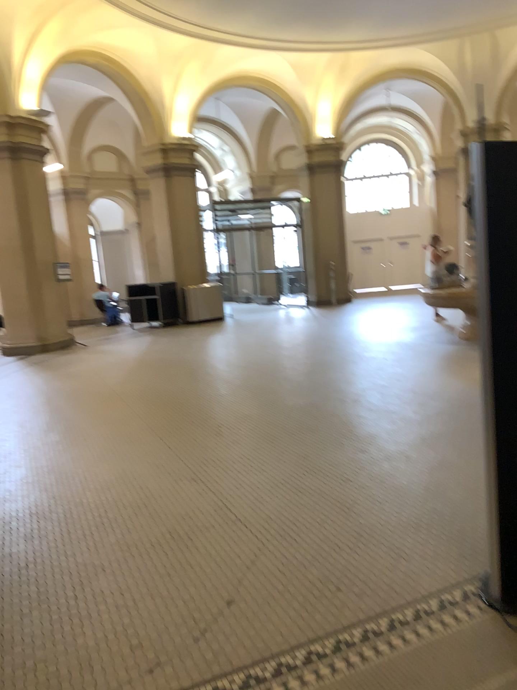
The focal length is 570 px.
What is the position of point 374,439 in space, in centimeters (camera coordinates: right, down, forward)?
(90, 76, 452)

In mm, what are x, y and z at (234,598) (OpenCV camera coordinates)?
(-111, 1125, 2531)

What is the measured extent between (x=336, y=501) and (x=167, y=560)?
1.10 meters

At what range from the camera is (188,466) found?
4.26 m

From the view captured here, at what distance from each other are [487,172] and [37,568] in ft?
9.12

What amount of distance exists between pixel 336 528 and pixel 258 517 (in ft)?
1.55

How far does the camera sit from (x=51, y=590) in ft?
8.93

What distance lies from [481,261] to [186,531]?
7.02 ft

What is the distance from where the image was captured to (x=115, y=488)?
13.0 ft

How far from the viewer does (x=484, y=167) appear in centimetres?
209

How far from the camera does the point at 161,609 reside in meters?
2.50

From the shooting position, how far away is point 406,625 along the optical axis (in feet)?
7.43

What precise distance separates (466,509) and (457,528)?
9.6 inches

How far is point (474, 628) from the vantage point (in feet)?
7.26

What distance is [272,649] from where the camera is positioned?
85.9 inches

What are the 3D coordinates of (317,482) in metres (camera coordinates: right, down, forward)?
(0.38, 0.92, 3.78)

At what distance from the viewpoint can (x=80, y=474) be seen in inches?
168
